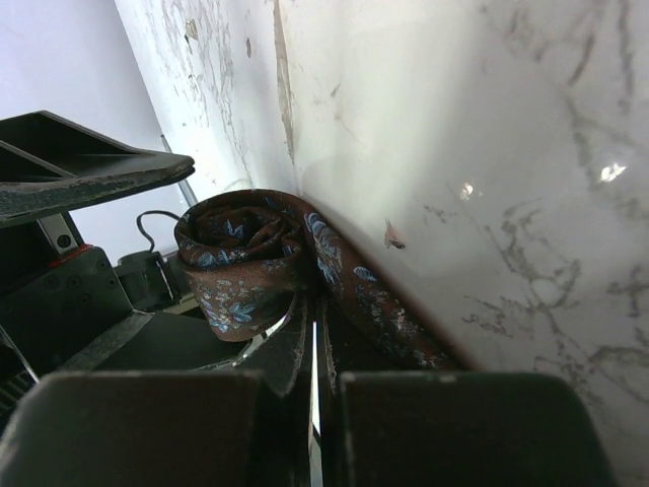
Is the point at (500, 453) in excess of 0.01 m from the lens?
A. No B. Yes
B. Yes
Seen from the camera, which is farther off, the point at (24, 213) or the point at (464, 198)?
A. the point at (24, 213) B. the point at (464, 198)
A. the point at (24, 213)
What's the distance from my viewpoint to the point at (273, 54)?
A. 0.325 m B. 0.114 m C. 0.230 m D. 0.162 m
B. 0.114 m
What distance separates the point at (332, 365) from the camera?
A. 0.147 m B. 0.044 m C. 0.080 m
C. 0.080 m
